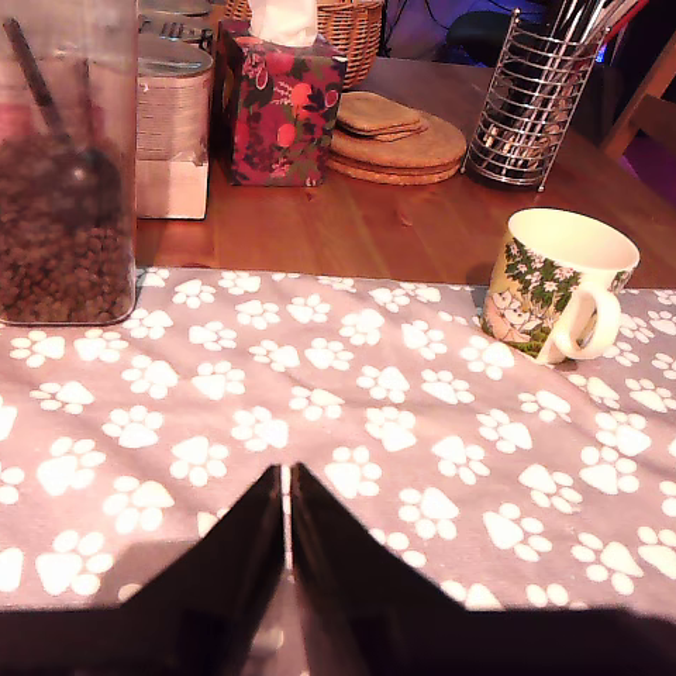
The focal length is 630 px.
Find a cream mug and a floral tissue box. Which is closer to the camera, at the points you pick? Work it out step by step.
Cream mug: at (551, 286), depth ≈ 40.2 cm
Floral tissue box: at (283, 111), depth ≈ 57.5 cm
Depths: 40.2 < 57.5
Answer: cream mug
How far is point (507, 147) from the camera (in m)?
0.653
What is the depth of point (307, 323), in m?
0.442
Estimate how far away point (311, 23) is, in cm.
56.7
